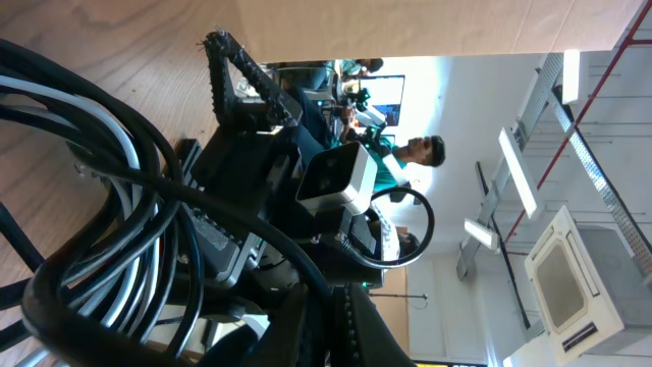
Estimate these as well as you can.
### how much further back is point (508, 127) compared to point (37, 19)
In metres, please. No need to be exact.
The difference in camera distance, point (508, 127) minus point (37, 19), is 3.7 meters.

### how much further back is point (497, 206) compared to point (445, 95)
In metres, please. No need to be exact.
The difference in camera distance, point (497, 206) minus point (445, 95), is 0.6 meters.

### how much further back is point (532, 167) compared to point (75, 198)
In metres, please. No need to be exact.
The difference in camera distance, point (532, 167) minus point (75, 198), is 3.4 meters.

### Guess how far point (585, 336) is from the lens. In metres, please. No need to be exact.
Looking through the camera, point (585, 336) is about 2.1 meters away.

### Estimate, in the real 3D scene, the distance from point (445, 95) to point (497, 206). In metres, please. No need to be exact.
The real-world distance between point (445, 95) and point (497, 206) is approximately 1.7 meters.

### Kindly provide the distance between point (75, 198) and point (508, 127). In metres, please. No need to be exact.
From point (75, 198) to point (508, 127) it is 4.5 meters.

